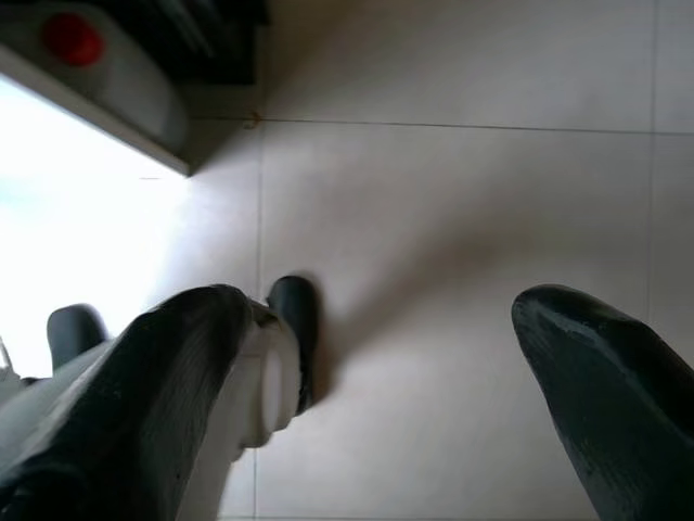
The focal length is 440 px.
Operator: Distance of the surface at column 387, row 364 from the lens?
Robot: Its depth is about 63.4cm.
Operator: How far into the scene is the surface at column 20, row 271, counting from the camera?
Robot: The depth is 63.1cm.
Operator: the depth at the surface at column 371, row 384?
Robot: About 63.8cm from the camera.
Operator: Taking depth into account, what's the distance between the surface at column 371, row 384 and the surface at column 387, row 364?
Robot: roughly 3.9cm
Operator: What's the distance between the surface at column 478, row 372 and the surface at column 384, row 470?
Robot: About 20.2cm, straight-line.
